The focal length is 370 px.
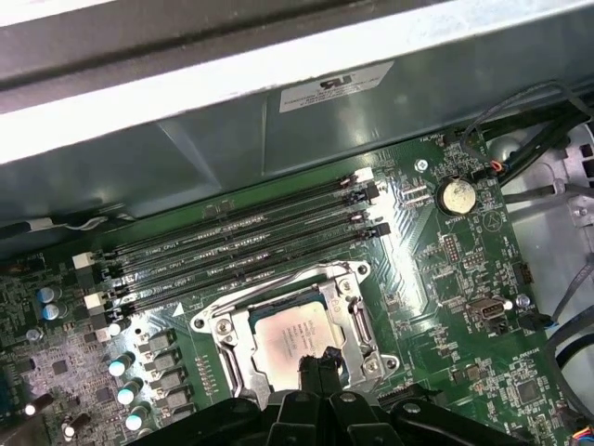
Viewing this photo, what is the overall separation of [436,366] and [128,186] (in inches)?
7.46

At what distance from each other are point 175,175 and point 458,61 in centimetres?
10.7

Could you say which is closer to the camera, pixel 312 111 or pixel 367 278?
pixel 312 111

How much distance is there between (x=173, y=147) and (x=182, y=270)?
0.10 metres

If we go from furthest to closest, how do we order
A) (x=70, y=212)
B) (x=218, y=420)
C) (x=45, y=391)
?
(x=45, y=391), (x=70, y=212), (x=218, y=420)

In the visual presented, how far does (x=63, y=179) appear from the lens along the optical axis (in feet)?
0.38

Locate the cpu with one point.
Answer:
(295, 339)

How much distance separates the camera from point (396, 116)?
0.15 metres

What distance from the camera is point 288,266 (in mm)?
205

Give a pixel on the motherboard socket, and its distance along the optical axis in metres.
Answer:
[220, 327], 0.196 metres

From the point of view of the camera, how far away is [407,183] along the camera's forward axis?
8.47 inches

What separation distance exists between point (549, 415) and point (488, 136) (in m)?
0.17

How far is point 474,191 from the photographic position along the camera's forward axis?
0.21 m

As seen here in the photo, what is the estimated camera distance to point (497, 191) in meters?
0.22

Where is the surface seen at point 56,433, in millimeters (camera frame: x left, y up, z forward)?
(126, -108, 191)

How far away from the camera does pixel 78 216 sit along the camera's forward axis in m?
0.17

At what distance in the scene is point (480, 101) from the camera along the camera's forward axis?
0.17 meters

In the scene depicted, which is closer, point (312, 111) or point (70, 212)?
point (312, 111)

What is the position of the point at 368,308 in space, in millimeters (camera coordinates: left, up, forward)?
(-42, -45, 209)
